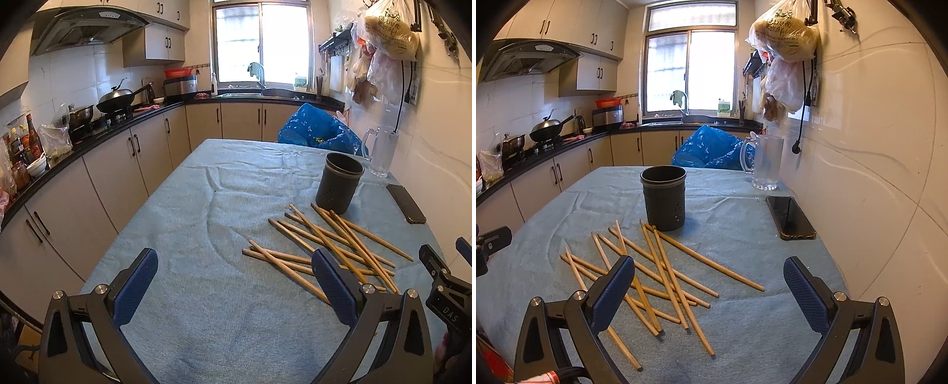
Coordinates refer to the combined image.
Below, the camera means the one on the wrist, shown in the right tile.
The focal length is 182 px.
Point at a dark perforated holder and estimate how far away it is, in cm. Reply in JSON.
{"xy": [664, 198], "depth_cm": 29.0}
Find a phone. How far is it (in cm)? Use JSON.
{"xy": [790, 217], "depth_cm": 36.1}
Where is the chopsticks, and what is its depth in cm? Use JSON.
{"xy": [664, 275], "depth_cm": 22.0}
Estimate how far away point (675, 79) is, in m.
1.771
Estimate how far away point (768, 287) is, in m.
0.220
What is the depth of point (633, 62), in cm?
154.1
